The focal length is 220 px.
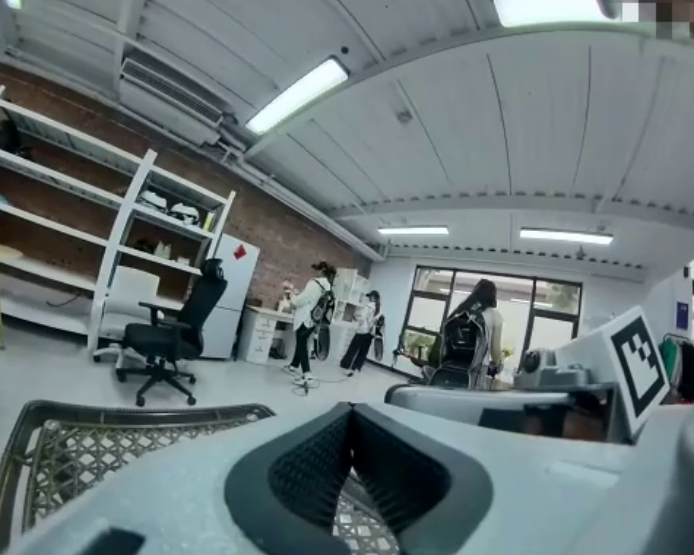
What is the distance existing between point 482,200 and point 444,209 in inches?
20.77

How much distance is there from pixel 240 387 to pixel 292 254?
8.323 ft

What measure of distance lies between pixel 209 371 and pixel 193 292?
94.5cm

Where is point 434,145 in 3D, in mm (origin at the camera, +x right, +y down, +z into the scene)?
(932, -1444, 2115)

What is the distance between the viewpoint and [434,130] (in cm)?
191.9

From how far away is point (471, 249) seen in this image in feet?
14.240

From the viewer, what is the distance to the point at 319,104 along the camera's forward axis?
5.724 ft

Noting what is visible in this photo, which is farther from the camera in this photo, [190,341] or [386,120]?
[386,120]

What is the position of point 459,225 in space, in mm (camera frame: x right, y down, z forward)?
(1974, -941, 3607)

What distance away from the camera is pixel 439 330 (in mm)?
4677

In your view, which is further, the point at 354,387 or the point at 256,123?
the point at 354,387

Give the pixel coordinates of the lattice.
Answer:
[72,441]

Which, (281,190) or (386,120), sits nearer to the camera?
(386,120)

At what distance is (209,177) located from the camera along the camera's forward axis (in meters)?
2.700

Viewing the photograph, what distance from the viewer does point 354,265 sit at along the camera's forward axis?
5.380 metres

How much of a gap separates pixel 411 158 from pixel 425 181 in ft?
1.521

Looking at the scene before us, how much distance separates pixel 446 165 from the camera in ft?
7.722

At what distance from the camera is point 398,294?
537.2 cm
